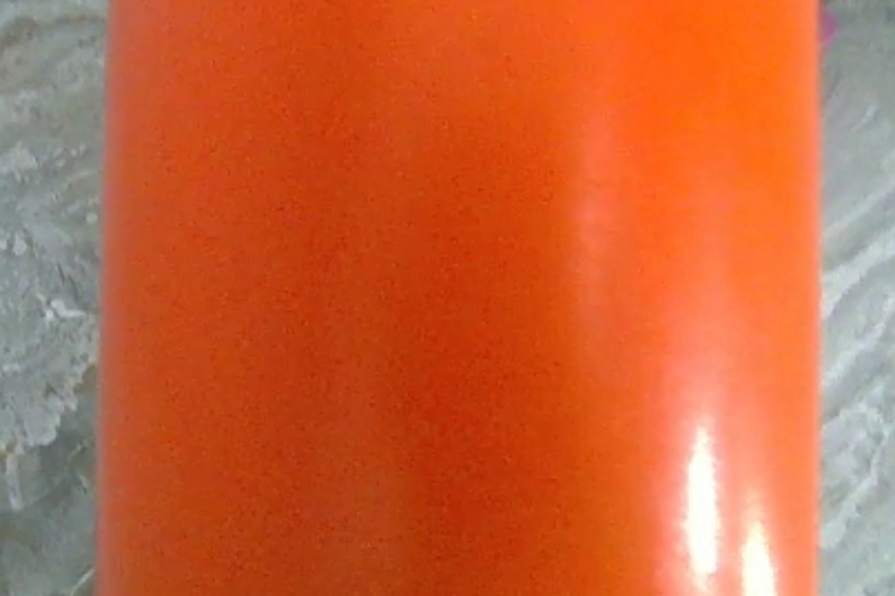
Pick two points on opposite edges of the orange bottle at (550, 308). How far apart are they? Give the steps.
Real span ≈ 5.2 cm
Edge pixels: (105, 304), (819, 311)
Span in the image = √((819 - 105)² + (311 - 304)²) = 714 px
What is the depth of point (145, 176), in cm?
6.0
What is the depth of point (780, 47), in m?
0.061
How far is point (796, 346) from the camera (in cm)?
6.1
